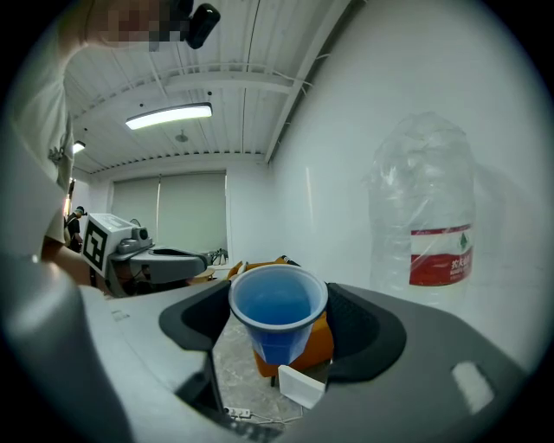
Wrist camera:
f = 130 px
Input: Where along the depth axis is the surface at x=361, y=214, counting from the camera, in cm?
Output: 71.8 cm
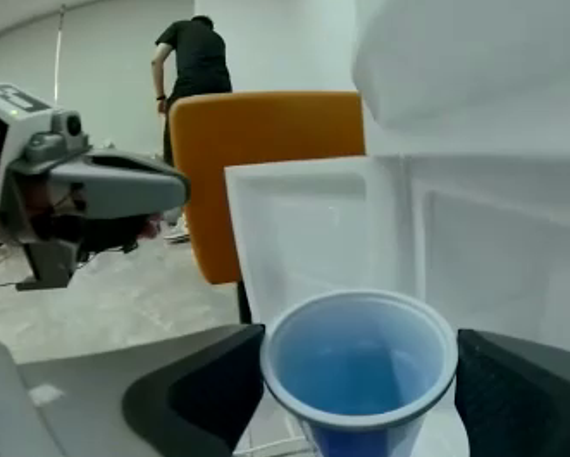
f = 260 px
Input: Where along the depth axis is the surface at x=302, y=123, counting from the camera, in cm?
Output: 51.3 cm
